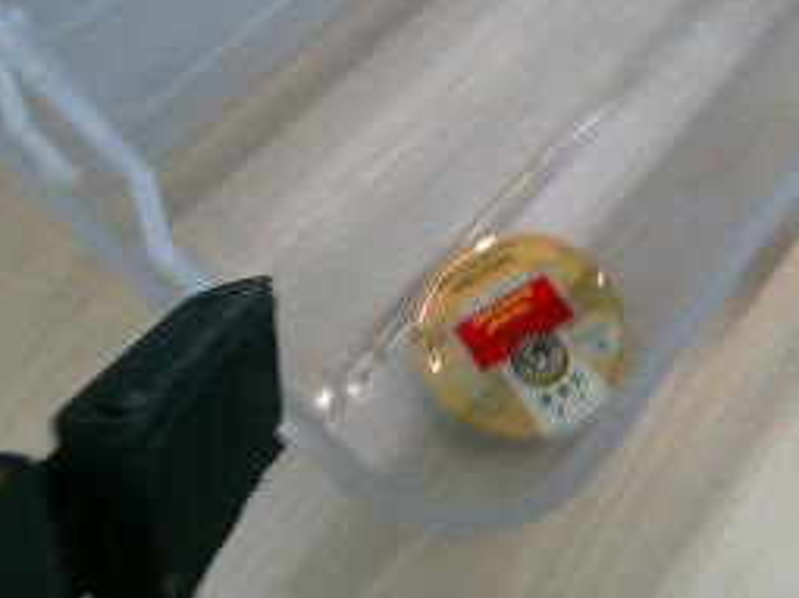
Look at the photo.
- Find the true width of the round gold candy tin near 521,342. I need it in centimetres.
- Roughly 7.0cm.
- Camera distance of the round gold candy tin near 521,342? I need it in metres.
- The depth is 0.225m.
